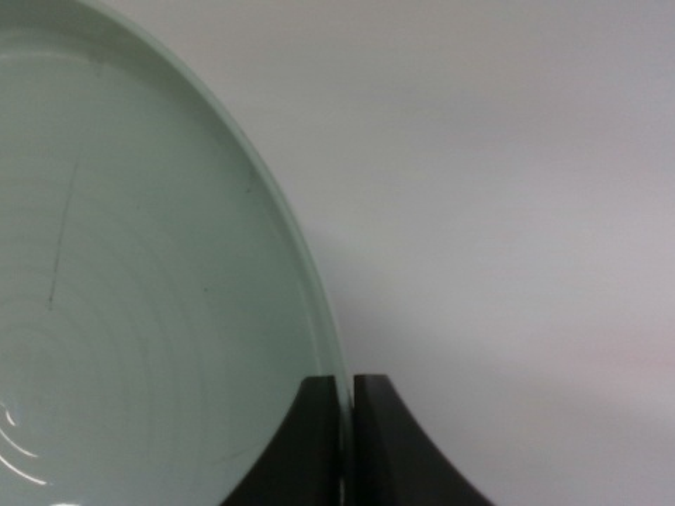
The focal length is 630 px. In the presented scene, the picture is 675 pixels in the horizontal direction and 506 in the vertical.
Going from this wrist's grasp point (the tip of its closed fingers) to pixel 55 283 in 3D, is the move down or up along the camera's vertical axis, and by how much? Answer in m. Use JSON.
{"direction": "up", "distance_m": 0.026}

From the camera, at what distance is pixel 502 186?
0.785ft

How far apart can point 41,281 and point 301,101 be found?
0.470 ft

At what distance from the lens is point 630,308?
225 mm

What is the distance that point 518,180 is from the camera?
0.784ft

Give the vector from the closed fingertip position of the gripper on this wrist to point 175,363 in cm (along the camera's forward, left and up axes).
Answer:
(2.0, 3.9, 0.8)

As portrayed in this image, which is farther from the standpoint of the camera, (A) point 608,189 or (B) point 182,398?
(A) point 608,189

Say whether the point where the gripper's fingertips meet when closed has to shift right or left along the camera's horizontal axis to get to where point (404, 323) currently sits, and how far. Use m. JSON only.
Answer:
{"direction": "right", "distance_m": 0.022}

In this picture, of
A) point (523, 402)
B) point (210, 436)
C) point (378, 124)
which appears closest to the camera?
point (210, 436)

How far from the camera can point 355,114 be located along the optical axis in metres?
0.254

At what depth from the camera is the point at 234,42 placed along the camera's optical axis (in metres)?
0.267

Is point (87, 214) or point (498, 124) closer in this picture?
point (87, 214)

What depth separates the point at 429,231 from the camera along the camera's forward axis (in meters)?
0.242

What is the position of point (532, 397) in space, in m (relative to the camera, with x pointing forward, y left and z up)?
(0.228, -0.069, -0.051)

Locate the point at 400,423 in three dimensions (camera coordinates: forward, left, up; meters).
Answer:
(0.095, -0.009, -0.025)

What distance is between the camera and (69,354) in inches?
5.65

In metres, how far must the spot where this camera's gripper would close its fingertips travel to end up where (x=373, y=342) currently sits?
0.123

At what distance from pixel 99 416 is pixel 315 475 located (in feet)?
0.264

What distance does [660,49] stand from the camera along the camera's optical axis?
0.236 m

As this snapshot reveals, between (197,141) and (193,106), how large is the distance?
24 millimetres

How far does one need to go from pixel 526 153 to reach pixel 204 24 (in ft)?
0.473

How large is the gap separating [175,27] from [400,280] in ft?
0.481

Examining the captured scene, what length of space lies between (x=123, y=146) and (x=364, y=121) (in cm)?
13.2

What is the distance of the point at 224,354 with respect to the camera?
137 millimetres

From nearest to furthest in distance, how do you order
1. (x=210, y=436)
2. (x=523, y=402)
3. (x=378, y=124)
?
(x=210, y=436) → (x=523, y=402) → (x=378, y=124)

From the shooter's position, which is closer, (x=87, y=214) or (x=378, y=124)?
(x=87, y=214)

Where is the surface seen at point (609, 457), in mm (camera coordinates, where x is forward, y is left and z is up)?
(221, -93, -70)
